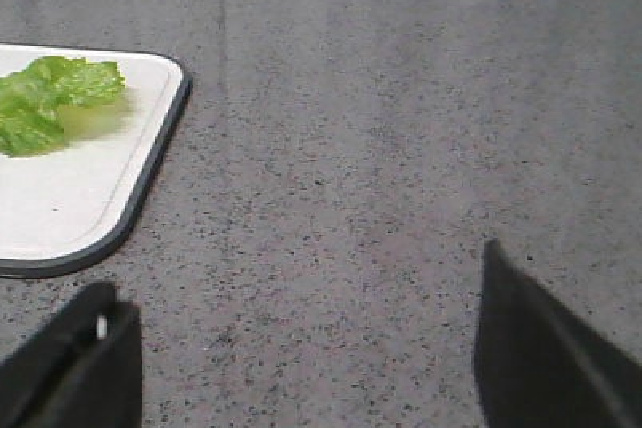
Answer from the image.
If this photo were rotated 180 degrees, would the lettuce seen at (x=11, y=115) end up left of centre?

no

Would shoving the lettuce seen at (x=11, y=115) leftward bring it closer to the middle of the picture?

no

